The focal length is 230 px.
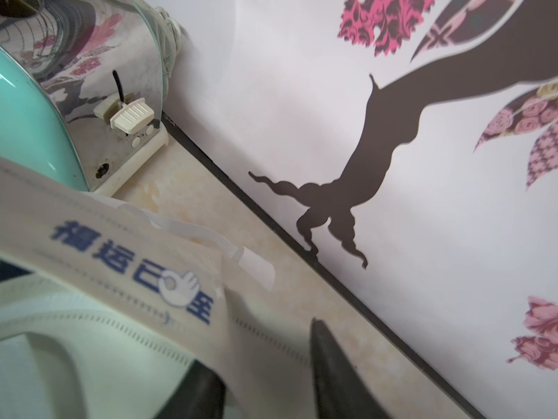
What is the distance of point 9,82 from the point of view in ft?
0.530

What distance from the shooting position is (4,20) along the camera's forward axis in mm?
161

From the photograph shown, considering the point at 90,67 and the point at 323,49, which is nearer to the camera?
the point at 90,67

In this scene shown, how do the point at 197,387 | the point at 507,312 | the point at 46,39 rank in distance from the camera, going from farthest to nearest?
1. the point at 507,312
2. the point at 46,39
3. the point at 197,387

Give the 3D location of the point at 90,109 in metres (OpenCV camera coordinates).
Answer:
(-0.178, -0.088, 0.211)

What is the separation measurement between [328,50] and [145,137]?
0.260 m

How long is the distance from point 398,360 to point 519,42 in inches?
16.61

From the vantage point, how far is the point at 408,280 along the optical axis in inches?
15.32

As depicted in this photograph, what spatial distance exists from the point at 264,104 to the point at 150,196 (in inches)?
8.33

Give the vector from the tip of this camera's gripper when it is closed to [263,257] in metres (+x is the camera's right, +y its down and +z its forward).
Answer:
(-0.023, 0.024, 0.289)

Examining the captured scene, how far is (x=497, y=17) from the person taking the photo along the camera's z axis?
186 millimetres

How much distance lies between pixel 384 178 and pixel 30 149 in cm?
38.1

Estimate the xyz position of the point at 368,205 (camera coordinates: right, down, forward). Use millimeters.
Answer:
(129, -6, 346)

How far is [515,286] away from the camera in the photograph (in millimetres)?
309

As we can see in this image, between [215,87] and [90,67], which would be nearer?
[90,67]

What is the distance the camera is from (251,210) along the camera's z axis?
1.397 feet

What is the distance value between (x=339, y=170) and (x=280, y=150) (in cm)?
9.5

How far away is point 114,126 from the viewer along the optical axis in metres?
0.242

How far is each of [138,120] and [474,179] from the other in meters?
0.369

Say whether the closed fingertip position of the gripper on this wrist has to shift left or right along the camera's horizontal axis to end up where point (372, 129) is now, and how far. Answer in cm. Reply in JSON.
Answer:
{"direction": "right", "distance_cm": 11.4}

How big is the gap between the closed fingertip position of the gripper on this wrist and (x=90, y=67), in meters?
0.257

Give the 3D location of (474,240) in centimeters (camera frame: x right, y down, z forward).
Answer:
(23.9, 3.4, 30.1)

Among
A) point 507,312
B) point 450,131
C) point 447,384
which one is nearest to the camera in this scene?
point 450,131

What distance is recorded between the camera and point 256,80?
1.042ft

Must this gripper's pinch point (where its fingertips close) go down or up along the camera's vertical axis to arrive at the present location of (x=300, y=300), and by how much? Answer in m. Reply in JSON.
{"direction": "down", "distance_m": 0.087}

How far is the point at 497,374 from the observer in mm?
409

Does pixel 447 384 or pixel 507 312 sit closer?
pixel 507 312
